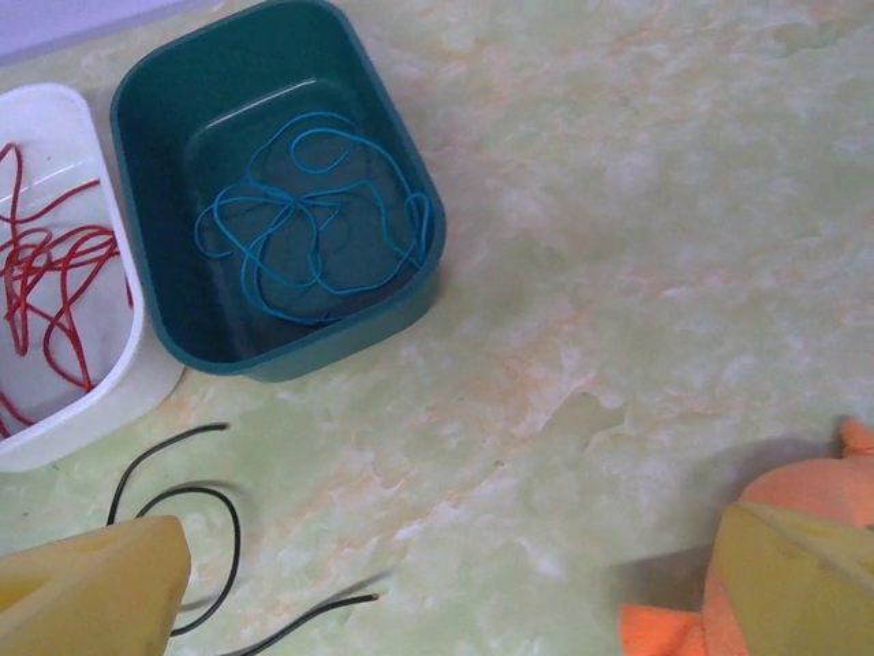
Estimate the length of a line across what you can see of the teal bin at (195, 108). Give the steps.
True span ≈ 16.5 cm
Opposite edges: (136, 253), (408, 132)
Apparent span = √((408 - 136)² + (253 - 132)²) = 298 px
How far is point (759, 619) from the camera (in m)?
0.083
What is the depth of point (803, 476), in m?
0.242
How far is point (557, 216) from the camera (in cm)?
34.0
